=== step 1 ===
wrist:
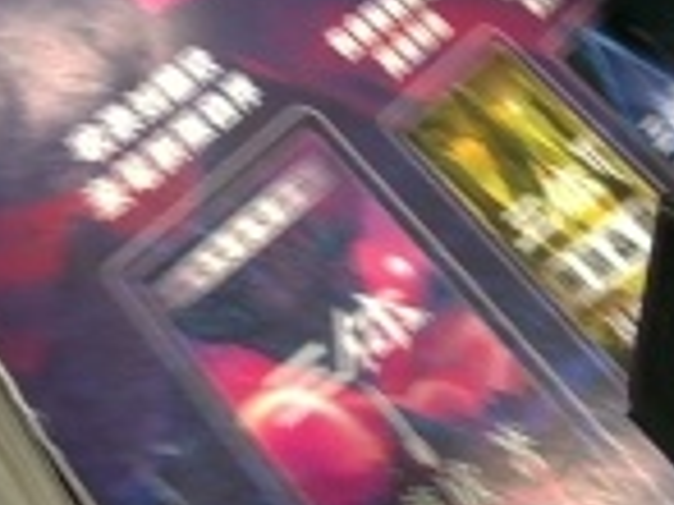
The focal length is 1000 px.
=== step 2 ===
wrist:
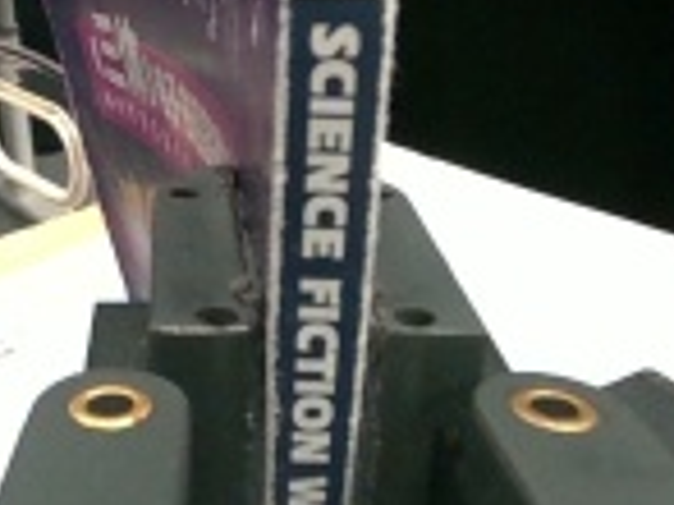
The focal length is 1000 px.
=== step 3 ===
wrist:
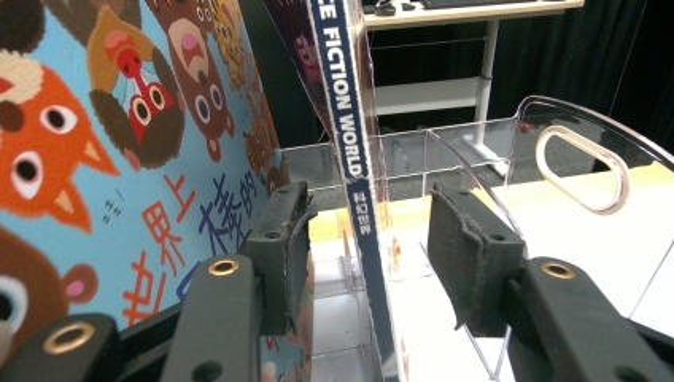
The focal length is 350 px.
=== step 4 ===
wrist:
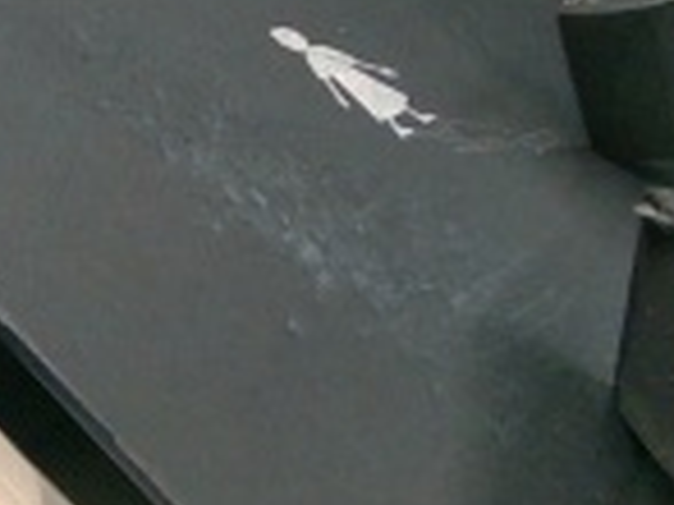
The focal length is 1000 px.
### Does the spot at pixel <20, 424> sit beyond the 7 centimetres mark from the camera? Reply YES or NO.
YES

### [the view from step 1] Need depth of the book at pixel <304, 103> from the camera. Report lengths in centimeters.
~19.0 centimetres

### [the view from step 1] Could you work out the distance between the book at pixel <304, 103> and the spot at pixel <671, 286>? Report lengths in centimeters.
~10.1 centimetres

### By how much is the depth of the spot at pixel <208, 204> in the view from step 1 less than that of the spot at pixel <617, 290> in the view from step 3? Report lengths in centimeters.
11.1 centimetres

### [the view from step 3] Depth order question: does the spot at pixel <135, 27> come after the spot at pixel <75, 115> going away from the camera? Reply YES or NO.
YES

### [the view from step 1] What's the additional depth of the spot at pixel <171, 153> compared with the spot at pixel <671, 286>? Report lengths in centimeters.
~6.6 centimetres

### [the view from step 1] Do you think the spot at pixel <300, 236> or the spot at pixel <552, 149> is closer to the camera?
the spot at pixel <300, 236>

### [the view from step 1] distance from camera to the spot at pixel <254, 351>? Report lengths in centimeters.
~15.3 centimetres

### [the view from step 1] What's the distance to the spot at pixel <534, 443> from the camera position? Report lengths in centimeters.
~17.2 centimetres

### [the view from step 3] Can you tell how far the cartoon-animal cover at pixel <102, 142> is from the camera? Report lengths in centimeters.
~9.2 centimetres

